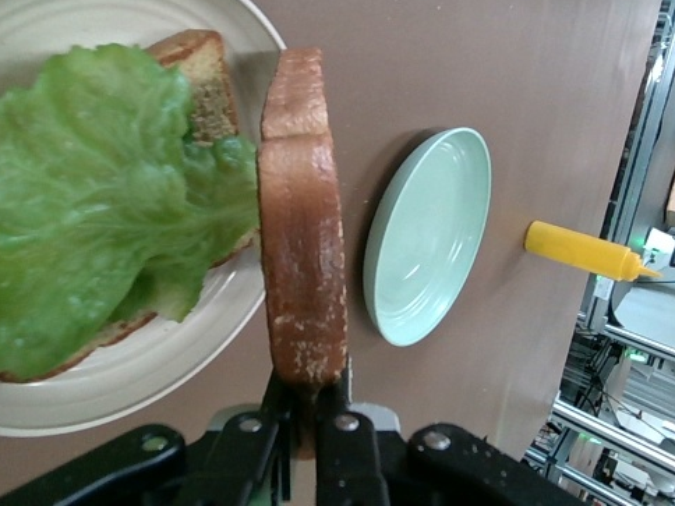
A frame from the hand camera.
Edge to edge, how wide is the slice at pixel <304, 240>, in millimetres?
19 millimetres
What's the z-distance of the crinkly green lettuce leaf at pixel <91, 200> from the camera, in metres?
0.187 metres
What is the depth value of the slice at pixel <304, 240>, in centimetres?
12.7 centimetres
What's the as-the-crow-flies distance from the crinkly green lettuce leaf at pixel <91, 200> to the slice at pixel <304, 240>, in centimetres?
9.9 centimetres
